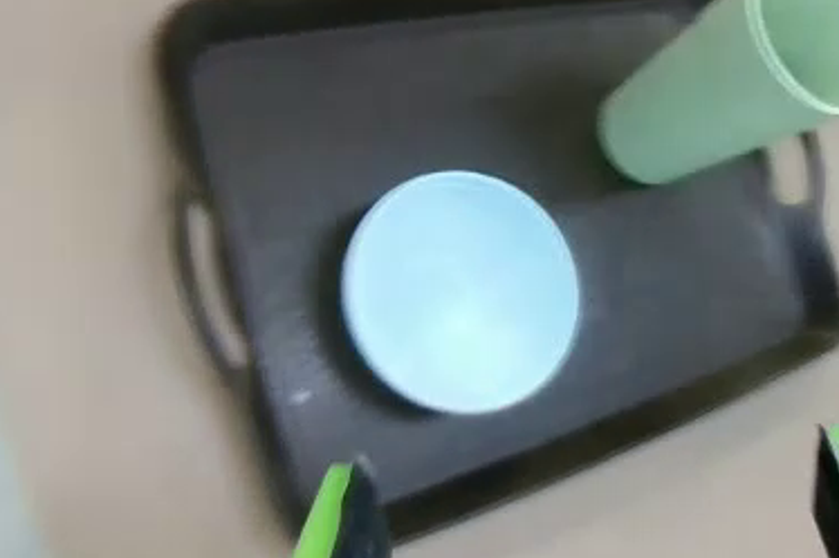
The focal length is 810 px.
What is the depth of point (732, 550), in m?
0.508
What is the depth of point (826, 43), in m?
0.431
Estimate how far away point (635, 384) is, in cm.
49.3
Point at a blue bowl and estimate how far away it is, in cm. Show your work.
Position in the image: (458, 292)
Endpoints: (459, 171), (459, 415)
Size in pixels = 415 - 171 = 244 px
Real size ~ 12.3 cm
Distance = focal length * real size / size in pixels = 810 * 12.3 / 244 = 40.8 cm
